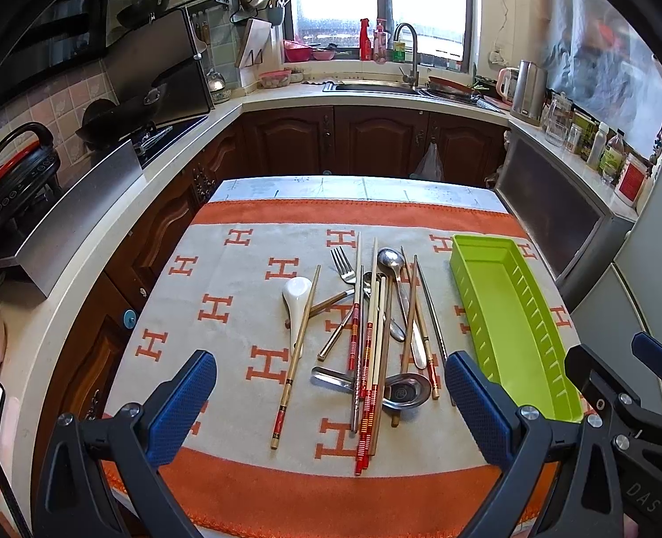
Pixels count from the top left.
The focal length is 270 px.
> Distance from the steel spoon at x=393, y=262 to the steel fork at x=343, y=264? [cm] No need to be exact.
7 cm
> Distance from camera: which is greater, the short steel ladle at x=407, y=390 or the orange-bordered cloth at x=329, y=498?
the short steel ladle
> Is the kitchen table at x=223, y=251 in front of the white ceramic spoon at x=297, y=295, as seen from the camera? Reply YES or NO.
NO
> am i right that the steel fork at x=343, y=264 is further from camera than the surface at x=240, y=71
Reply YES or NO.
NO
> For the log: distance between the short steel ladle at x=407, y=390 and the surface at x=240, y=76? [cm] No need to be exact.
124 cm
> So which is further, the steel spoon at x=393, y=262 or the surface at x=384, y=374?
the steel spoon at x=393, y=262
